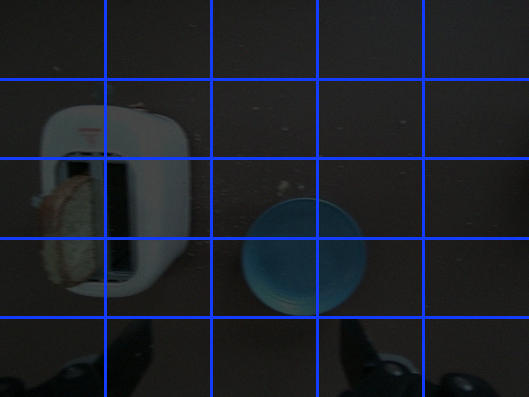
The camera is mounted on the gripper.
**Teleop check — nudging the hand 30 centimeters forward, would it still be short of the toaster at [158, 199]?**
no

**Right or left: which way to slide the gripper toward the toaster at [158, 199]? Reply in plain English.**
Left!

